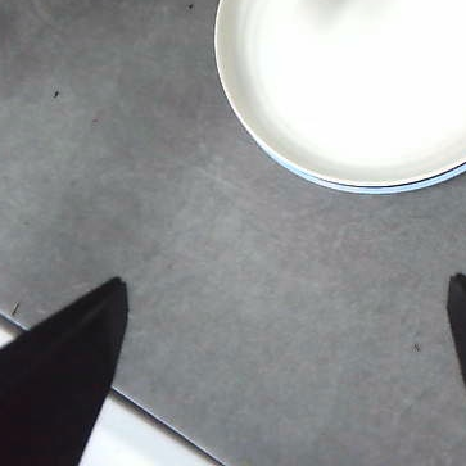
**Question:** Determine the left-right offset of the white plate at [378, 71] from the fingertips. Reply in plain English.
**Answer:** It comes to 2.3 inches to the right.

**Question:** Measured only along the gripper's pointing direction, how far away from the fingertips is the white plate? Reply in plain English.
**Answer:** Still 10.5 inches.

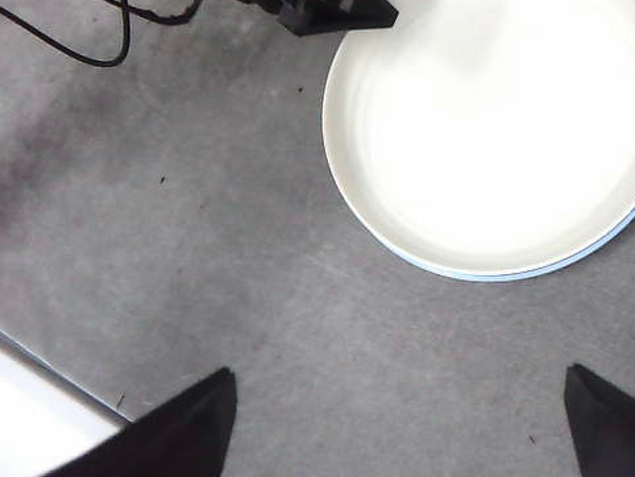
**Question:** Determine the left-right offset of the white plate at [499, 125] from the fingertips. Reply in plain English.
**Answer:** It comes to 2.5 inches to the right.

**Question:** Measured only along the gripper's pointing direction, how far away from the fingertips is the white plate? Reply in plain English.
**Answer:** Still 10.9 inches.

